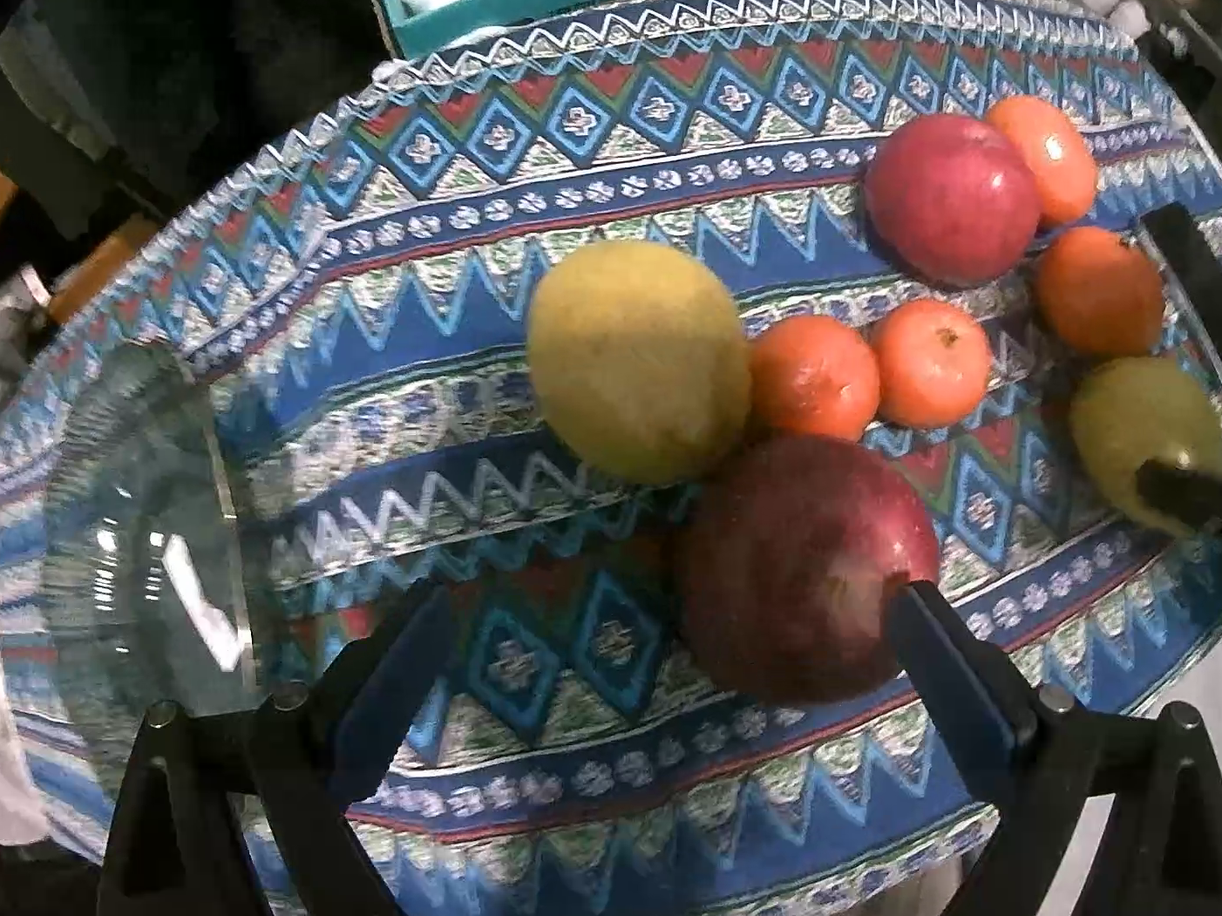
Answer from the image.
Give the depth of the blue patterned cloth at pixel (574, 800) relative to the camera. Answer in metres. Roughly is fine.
Approx. 0.14 metres

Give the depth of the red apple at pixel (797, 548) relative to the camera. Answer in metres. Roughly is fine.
Approx. 0.11 metres

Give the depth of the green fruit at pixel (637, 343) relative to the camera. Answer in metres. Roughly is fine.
Approx. 0.13 metres

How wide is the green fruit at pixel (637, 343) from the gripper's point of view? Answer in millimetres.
Approx. 58 millimetres

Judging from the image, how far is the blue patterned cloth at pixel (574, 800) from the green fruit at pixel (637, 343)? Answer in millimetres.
Approx. 138 millimetres

